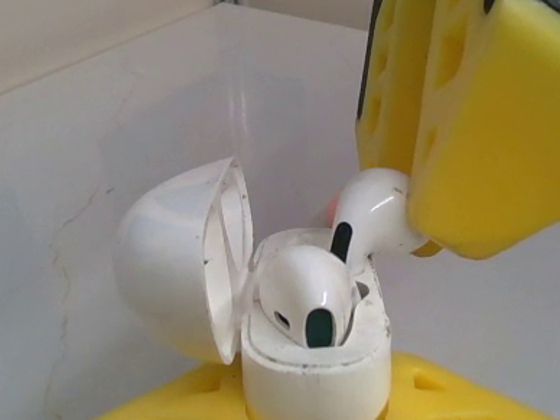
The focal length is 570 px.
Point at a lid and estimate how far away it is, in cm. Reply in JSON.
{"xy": [184, 247], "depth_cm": 7.0}
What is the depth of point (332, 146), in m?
0.48
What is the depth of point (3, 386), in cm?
28.8
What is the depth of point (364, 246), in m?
0.09
